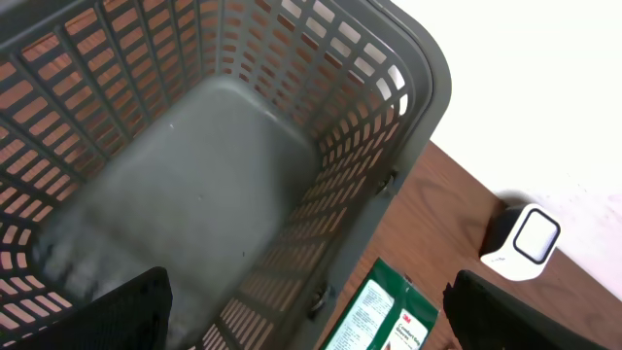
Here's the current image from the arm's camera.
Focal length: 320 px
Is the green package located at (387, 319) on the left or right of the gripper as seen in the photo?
right
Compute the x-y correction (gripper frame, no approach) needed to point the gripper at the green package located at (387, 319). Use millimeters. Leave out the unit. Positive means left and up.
[-113, -339]
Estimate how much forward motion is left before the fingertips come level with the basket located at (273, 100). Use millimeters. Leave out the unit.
428
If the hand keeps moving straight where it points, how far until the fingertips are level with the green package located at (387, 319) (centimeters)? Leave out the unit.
26.6
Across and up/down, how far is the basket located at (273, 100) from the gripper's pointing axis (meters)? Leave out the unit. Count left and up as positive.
[0.063, -0.041]
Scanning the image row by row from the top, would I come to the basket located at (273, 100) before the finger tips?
yes
